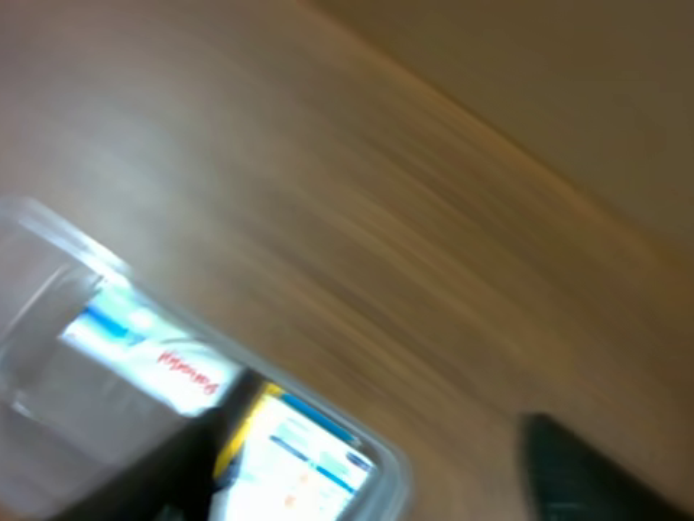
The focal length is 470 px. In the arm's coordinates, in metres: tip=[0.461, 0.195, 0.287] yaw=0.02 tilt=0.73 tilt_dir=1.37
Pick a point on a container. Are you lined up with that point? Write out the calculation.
Container: pixel (52, 407)
Going straight down, the gripper lands at: (315, 402)
Gap right in the image ≈ -0.194 m
Gap up in the image ≈ -0.005 m
Image right, in the arm's axes = (cos(yaw), sin(yaw)) = (cos(0.02), sin(0.02)) = (1.000, 0.020)
Image up, in the arm's axes = (-sin(yaw), cos(yaw)) = (-0.020, 1.000)
Move = gap right × image right + gap up × image up = -0.194 × (1.000, 0.020) + (-0.005) × (-0.020, 1.000) = (-0.194, -0.009) m
New position = tip + move = (0.461, 0.195) + (-0.194, -0.009) = (0.267, 0.186) m
Length of the move = √((-0.194)² + (-0.009)²) = 0.194 m
Lined up (within 0.02 m)? 0.194 ≥ 0.02, so no
